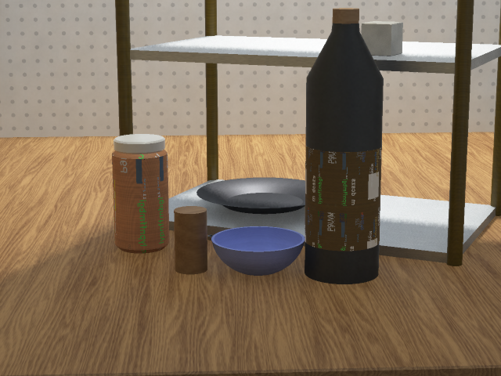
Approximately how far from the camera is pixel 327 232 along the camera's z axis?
1.168 metres

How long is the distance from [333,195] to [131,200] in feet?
0.897

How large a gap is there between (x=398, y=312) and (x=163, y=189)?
36.5 centimetres

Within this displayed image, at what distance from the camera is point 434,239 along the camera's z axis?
1314 mm

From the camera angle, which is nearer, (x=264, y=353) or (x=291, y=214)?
(x=264, y=353)

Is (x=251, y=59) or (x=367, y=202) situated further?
(x=251, y=59)

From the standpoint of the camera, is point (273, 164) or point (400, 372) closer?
point (400, 372)

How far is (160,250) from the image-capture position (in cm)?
131.5

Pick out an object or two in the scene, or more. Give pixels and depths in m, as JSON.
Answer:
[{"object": "block", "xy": [383, 37], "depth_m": 1.278}, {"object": "plate", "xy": [257, 194], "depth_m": 1.543}]

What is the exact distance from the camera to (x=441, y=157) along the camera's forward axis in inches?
75.27

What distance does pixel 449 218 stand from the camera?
48.66 inches

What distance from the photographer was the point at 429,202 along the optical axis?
4.948 feet

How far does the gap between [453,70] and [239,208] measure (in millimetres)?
384

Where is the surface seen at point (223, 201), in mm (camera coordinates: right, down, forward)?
(-40, 20, 1494)

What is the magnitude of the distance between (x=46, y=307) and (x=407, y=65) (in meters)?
0.508

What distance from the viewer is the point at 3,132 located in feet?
6.994

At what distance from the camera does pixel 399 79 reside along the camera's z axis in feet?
7.036

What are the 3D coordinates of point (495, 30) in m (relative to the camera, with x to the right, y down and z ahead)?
(0.512, -0.328, 2.131)
